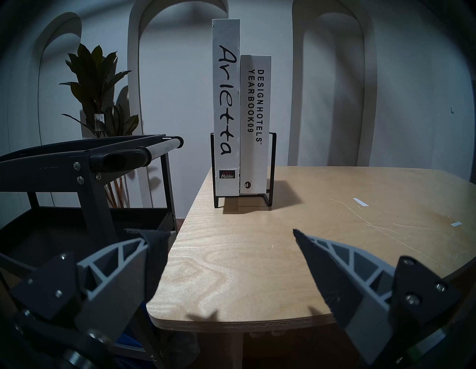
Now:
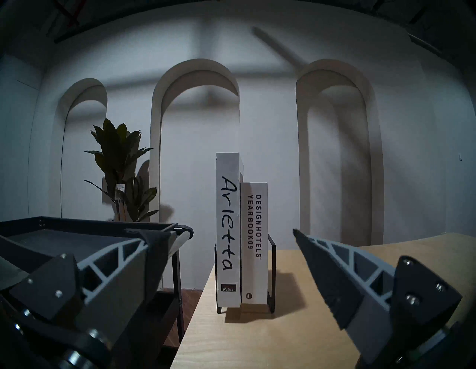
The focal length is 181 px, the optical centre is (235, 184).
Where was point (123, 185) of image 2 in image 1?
[102, 115]
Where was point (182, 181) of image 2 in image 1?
[165, 109]
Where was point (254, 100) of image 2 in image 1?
[245, 16]
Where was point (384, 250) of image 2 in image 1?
[374, 170]
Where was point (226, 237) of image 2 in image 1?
[224, 116]
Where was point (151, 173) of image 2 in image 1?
[131, 101]
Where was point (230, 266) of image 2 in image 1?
[228, 150]
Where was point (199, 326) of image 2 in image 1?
[196, 218]
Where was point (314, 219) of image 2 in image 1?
[302, 150]
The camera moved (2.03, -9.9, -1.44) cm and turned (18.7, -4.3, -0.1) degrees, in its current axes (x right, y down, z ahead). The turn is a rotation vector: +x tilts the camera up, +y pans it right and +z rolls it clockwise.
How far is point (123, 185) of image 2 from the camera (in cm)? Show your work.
In image 1: (102, 115)
Lens distortion: too large to triangulate
Estimated depth ≈ 140.5 cm
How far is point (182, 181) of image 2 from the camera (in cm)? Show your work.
In image 1: (165, 109)
Lens distortion: small
With the camera's turn undone = (165, 109) rotated by (-18.7, 4.3, 0.1) degrees = (185, 173)
Shift in y = 173 - 181 = -8 px, too small to triangulate
Estimated depth ≈ 172.8 cm
